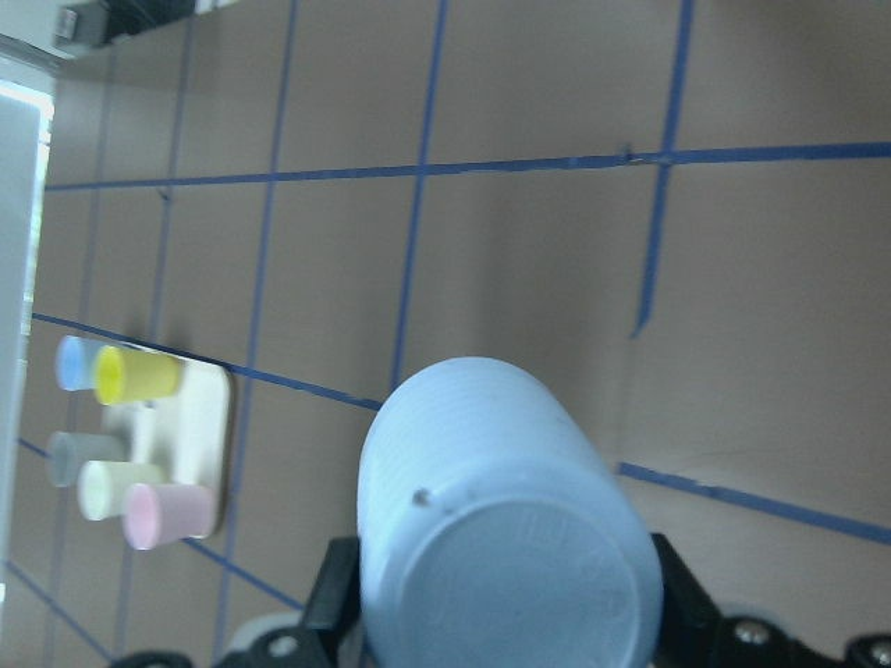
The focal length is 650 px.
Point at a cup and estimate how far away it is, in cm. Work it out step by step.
Pixel: (162, 514)
Edge pixels: (124, 517), (213, 517)
Span in pixels = 213 - 124 = 89 px
True span ≈ 10.3 cm
Depth = focal length · true span / span in pixels = 650 · 10.3 / 89 = 75.2 cm
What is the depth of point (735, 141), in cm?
45.7
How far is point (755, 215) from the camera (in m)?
0.445
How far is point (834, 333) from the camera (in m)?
0.411
